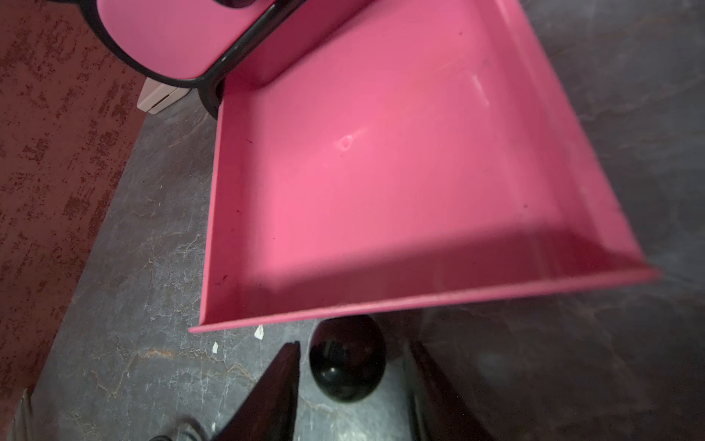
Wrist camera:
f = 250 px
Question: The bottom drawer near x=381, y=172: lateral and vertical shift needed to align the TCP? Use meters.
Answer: Right 0.017 meters, up 0.050 meters

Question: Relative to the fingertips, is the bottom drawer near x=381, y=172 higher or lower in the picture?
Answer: Higher

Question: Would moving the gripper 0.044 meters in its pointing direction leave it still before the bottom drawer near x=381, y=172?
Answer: Yes

